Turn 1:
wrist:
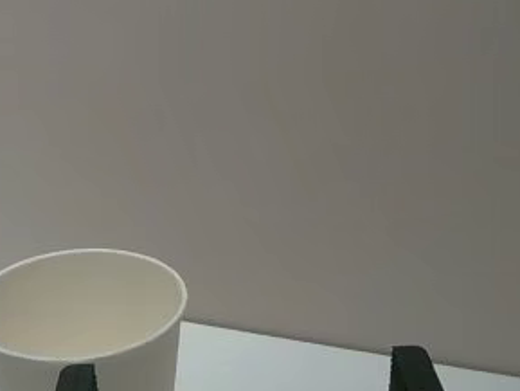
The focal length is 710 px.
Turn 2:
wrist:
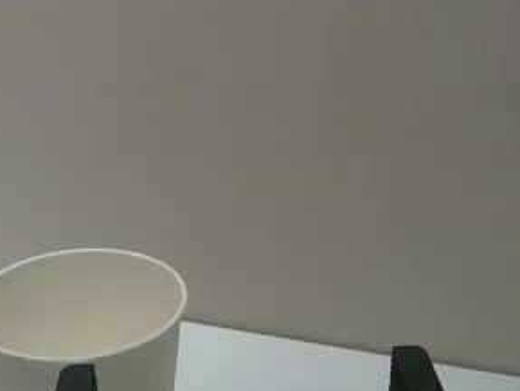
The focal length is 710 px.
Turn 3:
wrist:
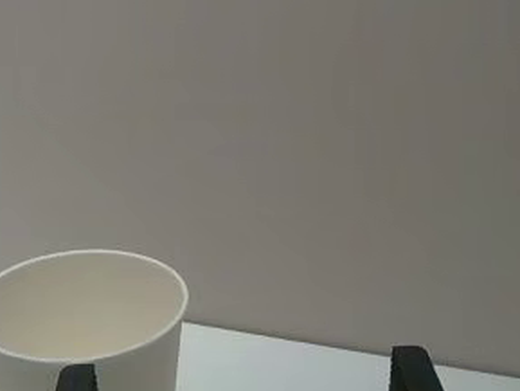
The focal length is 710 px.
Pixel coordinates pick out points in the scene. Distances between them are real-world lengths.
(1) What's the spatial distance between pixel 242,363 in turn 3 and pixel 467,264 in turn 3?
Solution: 14.5 cm
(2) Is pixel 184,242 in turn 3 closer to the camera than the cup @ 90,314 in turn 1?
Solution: no
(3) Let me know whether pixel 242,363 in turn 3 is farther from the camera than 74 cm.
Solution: no
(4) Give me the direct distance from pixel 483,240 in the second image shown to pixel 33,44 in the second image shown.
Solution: 28.9 cm
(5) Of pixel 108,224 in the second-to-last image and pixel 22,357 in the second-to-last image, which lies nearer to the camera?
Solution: pixel 22,357 in the second-to-last image
